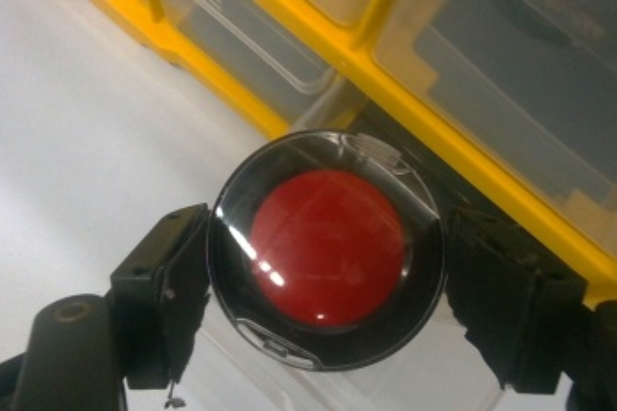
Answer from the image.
the red disc, width
(Unit: mm) -> Around 32 millimeters across.
Give the depth of the red disc relative to the camera. (Unit: mm) -> Roughly 83 millimeters from the viewpoint.
